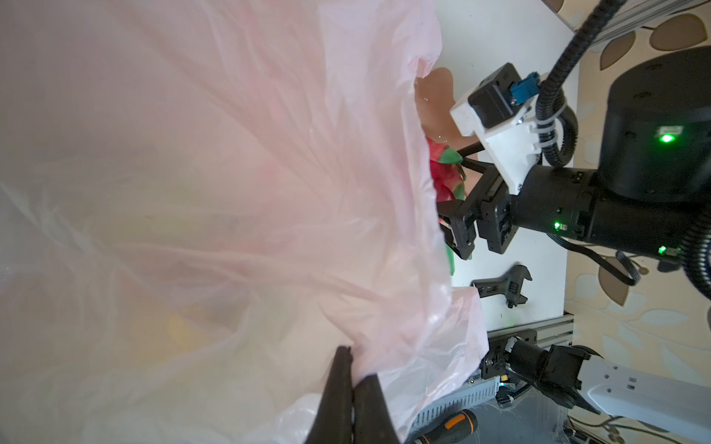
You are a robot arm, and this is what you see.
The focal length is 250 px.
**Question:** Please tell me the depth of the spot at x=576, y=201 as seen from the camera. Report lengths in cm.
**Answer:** 18.6 cm.

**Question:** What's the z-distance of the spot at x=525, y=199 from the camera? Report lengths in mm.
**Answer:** 211 mm.

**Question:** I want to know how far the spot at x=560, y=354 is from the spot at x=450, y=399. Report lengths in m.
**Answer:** Roughly 0.201 m.

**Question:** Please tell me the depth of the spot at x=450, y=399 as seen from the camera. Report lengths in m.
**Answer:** About 0.443 m from the camera.

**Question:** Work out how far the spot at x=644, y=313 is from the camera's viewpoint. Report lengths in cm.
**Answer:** Roughly 58.8 cm.

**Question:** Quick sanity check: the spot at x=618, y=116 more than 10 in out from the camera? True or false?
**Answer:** false

